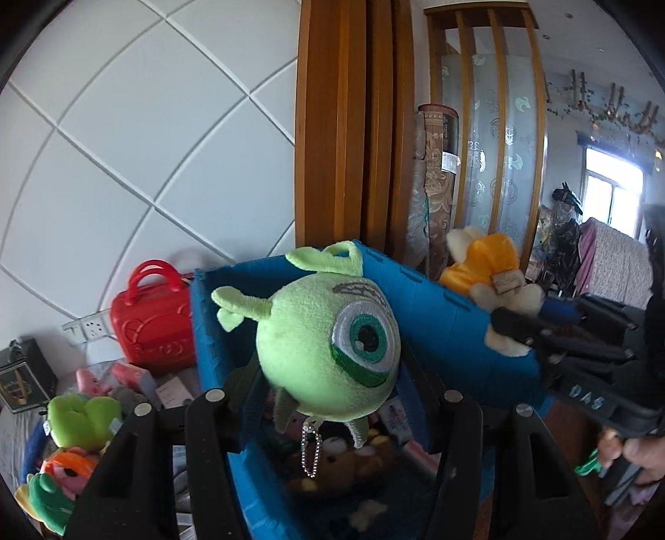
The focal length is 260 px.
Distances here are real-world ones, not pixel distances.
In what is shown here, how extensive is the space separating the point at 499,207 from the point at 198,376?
68.81 inches

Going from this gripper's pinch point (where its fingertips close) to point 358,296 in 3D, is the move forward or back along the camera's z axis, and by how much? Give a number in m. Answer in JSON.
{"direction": "back", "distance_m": 0.032}

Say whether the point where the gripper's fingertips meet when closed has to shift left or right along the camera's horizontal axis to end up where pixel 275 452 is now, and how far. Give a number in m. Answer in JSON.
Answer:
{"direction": "left", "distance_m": 0.104}

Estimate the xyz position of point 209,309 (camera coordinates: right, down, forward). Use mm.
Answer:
(-200, 48, 383)

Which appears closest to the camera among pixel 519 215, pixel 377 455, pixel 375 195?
pixel 377 455

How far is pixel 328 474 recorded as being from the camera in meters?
0.332

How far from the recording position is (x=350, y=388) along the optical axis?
0.281 ft

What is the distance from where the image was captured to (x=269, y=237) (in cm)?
84.9

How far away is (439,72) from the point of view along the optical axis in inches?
44.58

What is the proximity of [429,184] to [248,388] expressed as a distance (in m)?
1.318

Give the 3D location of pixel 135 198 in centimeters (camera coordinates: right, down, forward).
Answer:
(-53.8, -22.4, 52.2)

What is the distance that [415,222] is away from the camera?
46.12 inches

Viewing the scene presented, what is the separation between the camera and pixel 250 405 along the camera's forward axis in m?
0.077

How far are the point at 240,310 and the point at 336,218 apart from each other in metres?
0.812

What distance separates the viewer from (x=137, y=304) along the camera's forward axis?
0.497 meters

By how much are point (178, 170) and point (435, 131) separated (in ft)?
3.750

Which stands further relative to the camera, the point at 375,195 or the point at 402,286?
the point at 375,195

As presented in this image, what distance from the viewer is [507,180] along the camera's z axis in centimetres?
122.3

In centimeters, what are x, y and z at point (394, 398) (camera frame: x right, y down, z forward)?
(14.6, 27.6, 53.8)

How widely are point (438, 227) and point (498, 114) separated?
88.2 centimetres

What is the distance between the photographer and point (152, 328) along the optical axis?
521 mm

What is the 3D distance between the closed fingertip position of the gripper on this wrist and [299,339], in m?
0.047

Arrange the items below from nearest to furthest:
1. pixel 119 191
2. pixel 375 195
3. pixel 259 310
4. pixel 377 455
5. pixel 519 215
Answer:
pixel 259 310
pixel 377 455
pixel 119 191
pixel 375 195
pixel 519 215

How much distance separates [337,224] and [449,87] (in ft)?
4.339

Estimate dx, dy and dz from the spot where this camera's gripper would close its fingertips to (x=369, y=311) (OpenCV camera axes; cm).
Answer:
(1.4, -2.3, -3.4)

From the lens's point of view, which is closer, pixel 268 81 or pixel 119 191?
pixel 119 191

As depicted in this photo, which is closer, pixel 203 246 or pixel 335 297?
pixel 335 297
